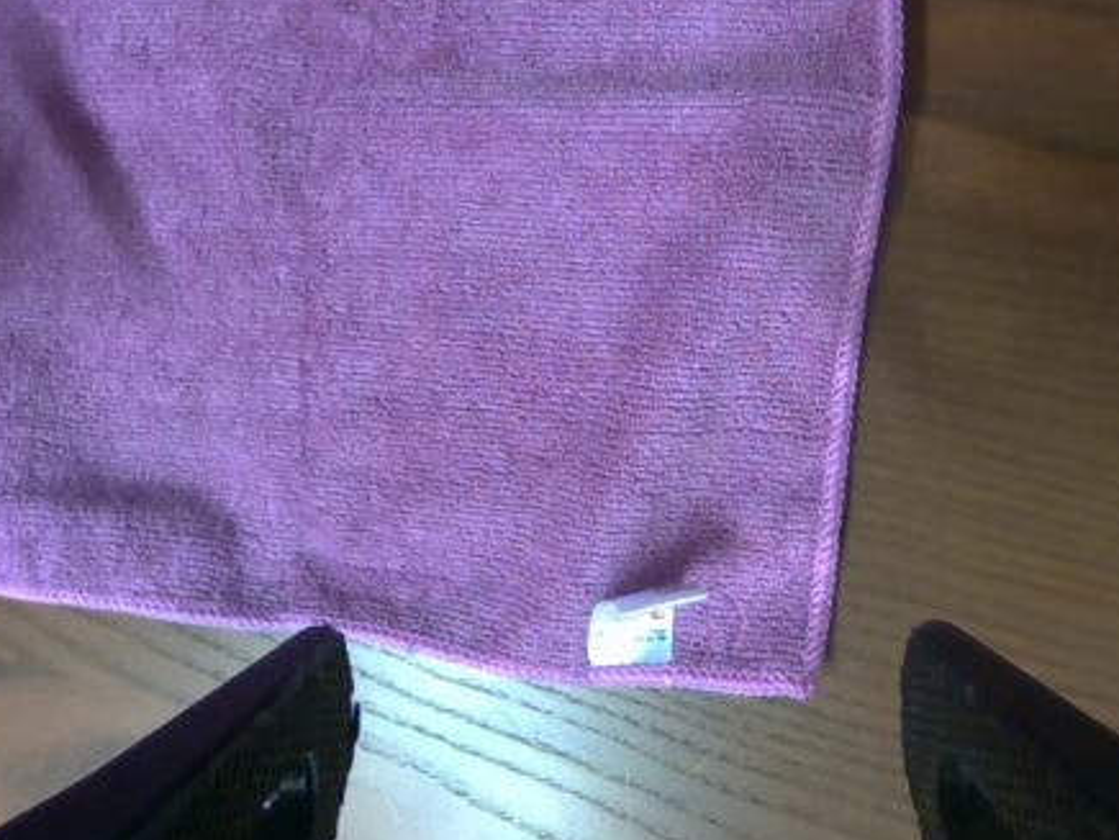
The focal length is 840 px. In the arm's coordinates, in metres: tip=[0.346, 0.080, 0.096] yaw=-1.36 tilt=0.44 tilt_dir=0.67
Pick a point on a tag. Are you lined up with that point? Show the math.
Tag: at (632, 620)
Spot straight below the gripper: (708, 515)
Gap right in the picture ≈ -0.018 m
Gap up in the picture ≈ -0.025 m
Picture right, in the arm's axes = (cos(yaw), sin(yaw)) = (cos(-1.36), sin(-1.36)) = (0.209, -0.978)
Picture up, in the arm's axes = (-sin(yaw), cos(yaw)) = (0.978, 0.209)
Move = gap right * picture right + gap up * picture up = -0.018 * (0.209, -0.978) + (-0.025) * (0.978, 0.209) = (-0.028, 0.012) m
Goal = tip + move = (0.346, 0.080) + (-0.028, 0.012) = (0.318, 0.092) m
Length of the move = sqrt((-0.028)^2 + 0.012^2) = 0.030 m
Lined up (within 0.02 m)? 0.030 >= 0.02, so no
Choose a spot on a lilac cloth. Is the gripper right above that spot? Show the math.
Lilac cloth: at (347, 237)
Spot straight below the gripper: (708, 515)
Gap right in the picture ≈ -0.093 m
Gap up in the picture ≈ 0.068 m
Picture right, in the arm's axes = (cos(yaw), sin(yaw)) = (cos(-1.36), sin(-1.36)) = (0.209, -0.978)
Picture up, in the arm's axes = (-sin(yaw), cos(yaw)) = (0.978, 0.209)
Move = gap right * picture right + gap up * picture up = -0.093 * (0.209, -0.978) + 0.068 * (0.978, 0.209) = (0.047, 0.105) m
Goal = tip + move = (0.346, 0.080) + (0.047, 0.105) = (0.393, 0.185) m
Length of the move = sqrt(0.047^2 + 0.105^2) = 0.115 m
Lined up (within 0.02 m)? 0.115 >= 0.02, so no
